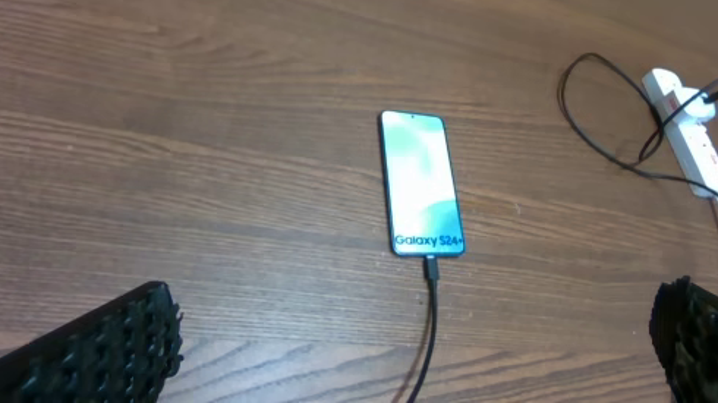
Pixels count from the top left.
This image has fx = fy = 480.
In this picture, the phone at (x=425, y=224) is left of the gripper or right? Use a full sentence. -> Horizontally, the phone at (x=425, y=224) is offset from the gripper to the right.
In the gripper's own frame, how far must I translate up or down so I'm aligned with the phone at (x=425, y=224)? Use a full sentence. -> The up/down move of the end effector in its own frame that lines it up with the phone at (x=425, y=224) is 20.3 centimeters down.
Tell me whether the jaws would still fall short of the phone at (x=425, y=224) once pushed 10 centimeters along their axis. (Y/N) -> Y
